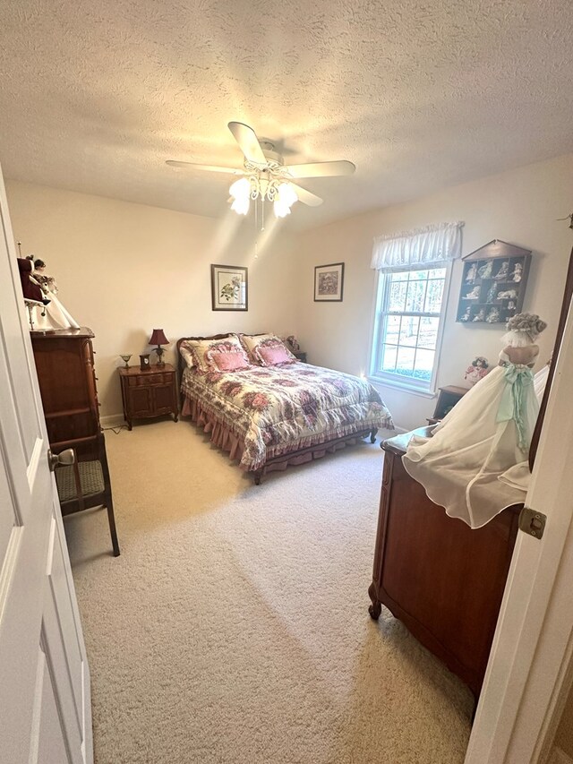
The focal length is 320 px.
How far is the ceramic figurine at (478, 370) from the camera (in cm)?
277.4
